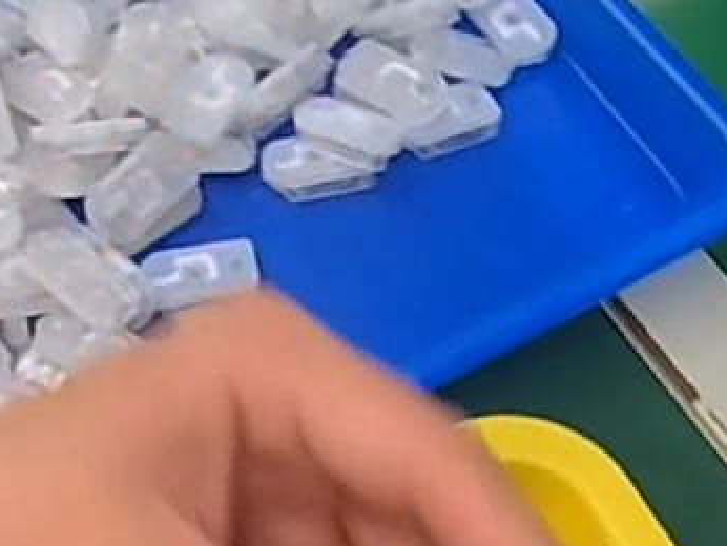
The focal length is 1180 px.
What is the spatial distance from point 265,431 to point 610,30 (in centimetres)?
27.9

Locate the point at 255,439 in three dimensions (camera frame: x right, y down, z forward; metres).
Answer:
(-0.017, 0.026, 0.183)

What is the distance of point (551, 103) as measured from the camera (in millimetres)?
430

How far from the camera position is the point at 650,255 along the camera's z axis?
363mm

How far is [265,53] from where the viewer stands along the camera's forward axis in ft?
1.332

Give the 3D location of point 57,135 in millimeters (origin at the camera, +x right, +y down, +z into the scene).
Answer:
(-98, -44, 377)

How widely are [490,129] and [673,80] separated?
0.207ft

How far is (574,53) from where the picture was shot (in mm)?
427

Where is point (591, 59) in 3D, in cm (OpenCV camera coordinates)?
(8.2, -7.7, 42.5)

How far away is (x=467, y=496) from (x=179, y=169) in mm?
233

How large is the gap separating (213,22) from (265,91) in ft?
0.109

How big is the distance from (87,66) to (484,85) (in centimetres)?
13.7

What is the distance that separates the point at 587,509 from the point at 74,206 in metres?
0.181

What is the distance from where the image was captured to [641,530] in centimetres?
31.9

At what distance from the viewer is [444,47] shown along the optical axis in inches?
16.46

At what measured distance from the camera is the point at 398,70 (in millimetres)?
404

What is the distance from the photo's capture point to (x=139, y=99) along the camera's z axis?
1.251 ft

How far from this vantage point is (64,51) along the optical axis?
0.399 metres
